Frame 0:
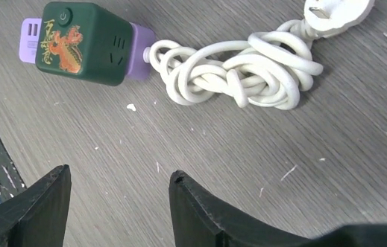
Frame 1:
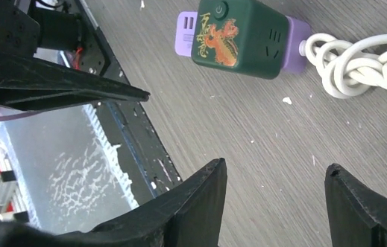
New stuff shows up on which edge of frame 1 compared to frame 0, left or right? Left
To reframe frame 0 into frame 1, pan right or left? Left
